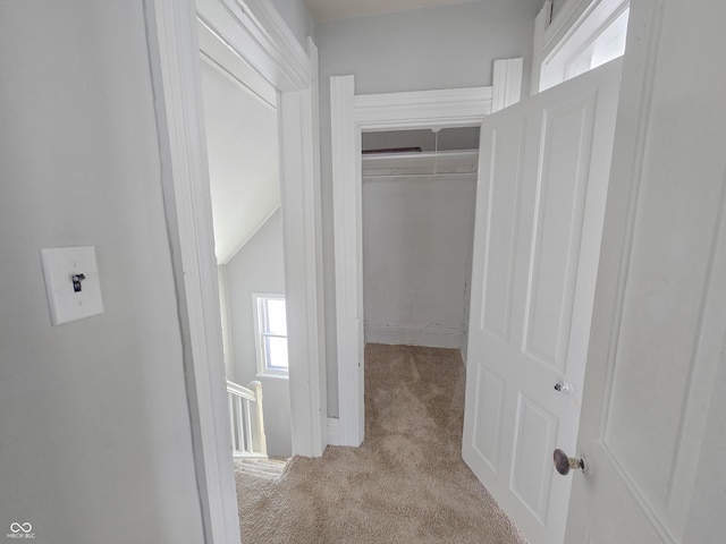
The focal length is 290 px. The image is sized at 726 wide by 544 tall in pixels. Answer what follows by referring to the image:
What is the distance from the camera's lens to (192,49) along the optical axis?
708mm

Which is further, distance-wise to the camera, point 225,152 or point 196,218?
point 225,152

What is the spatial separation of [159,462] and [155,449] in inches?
1.6

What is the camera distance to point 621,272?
599mm

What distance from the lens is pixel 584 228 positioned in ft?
3.30

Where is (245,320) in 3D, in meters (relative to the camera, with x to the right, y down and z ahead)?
(-1.77, 0.73, 4.43)

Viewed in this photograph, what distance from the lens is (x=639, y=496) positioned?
1.70 ft

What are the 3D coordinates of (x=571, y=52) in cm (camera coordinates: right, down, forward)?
(85, -90, 120)

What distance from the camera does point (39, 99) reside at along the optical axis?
17.8 inches

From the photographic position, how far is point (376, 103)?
1547 millimetres

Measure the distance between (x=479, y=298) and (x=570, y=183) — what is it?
2.28ft

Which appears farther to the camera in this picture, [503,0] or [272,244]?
[272,244]

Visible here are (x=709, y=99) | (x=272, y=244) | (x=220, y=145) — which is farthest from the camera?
(x=272, y=244)

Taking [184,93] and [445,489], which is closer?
[184,93]

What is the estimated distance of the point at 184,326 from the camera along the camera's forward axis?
73cm

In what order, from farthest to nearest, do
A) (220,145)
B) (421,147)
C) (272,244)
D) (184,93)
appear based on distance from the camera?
(272,244), (421,147), (220,145), (184,93)

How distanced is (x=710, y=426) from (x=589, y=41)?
1.38 meters

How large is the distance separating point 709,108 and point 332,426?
2008 mm

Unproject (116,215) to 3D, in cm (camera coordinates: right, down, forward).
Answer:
(-48, -11, 58)

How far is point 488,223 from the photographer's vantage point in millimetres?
1461

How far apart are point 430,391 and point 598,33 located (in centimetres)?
243

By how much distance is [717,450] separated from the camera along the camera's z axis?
1.22 feet

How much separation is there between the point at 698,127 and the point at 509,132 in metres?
0.99
